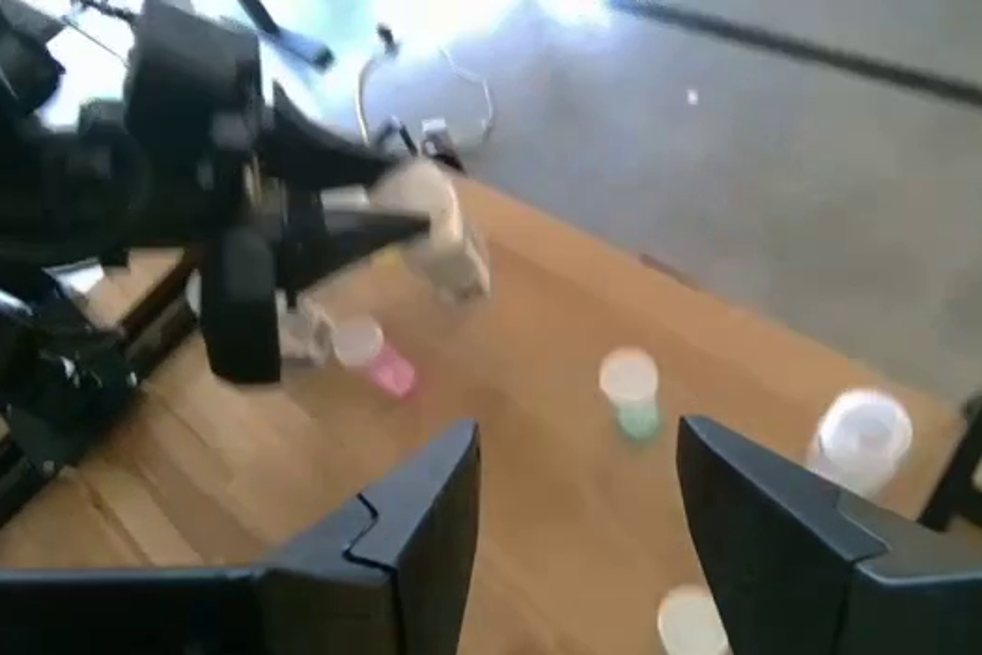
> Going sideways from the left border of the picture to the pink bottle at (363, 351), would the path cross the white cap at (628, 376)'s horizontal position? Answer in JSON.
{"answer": "no"}
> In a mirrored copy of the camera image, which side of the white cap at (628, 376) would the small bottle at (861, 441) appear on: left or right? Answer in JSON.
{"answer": "left"}
